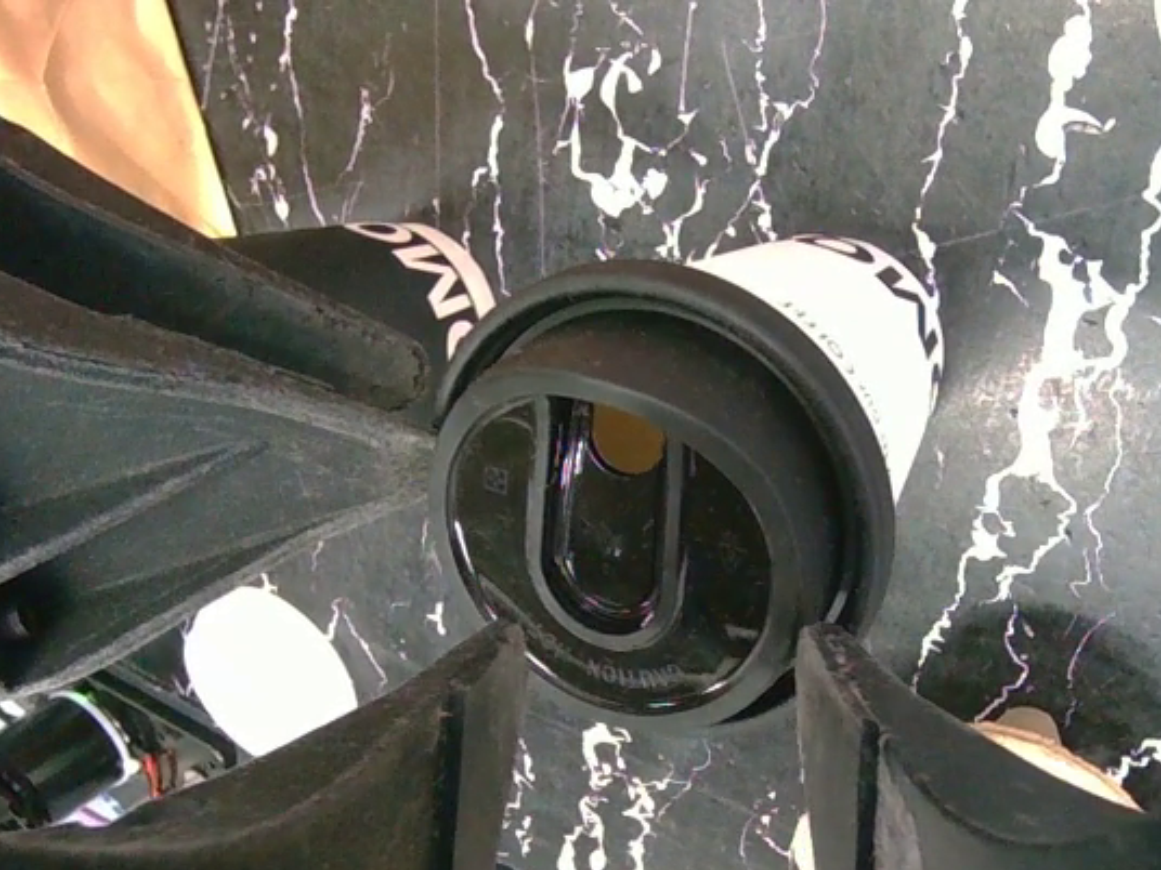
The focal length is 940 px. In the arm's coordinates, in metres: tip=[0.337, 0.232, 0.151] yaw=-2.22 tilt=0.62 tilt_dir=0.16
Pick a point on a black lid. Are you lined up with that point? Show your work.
Black lid: at (659, 572)
Spot straight below the gripper: (677, 616)
Error right in the image ≈ -0.004 m
Error up in the image ≈ 0.007 m
Image right, in the arm's axes = (cos(yaw), sin(yaw)) = (cos(-2.22), sin(-2.22)) = (-0.605, -0.797)
Image up, in the arm's axes = (-sin(yaw), cos(yaw)) = (0.797, -0.605)
Move = error right × image right + error up × image up = -0.004 × (-0.605, -0.797) + 0.007 × (0.797, -0.605) = (0.008, -0.001) m
Goal = tip + move = (0.337, 0.232) + (0.008, -0.001) = (0.345, 0.231) m
Distance to move = √(0.008² + (-0.001)²) = 0.008 m
Lined up (within 0.02 m)? 0.008 < 0.02, so yes
